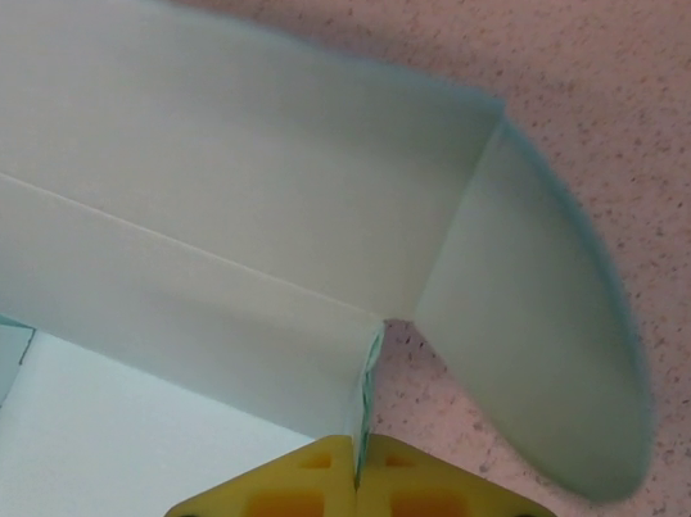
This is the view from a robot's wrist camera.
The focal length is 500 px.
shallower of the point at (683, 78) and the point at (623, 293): point at (623, 293)
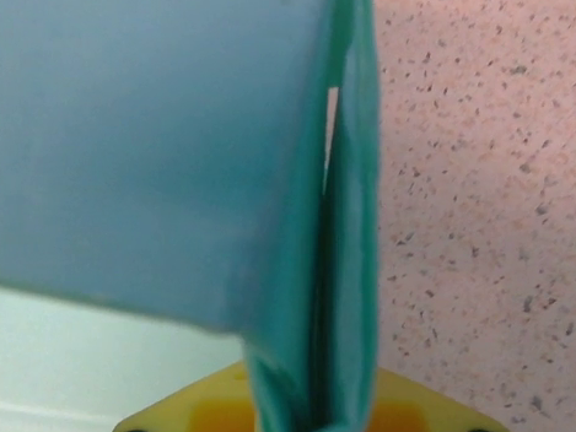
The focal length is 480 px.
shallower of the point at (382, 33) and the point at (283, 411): point at (283, 411)
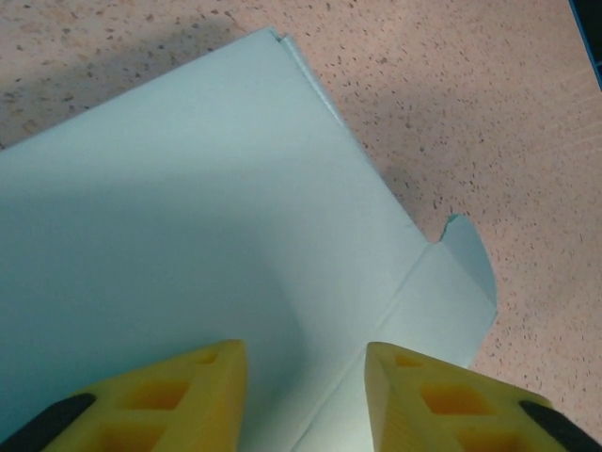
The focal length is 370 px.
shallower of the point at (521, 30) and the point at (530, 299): point at (530, 299)
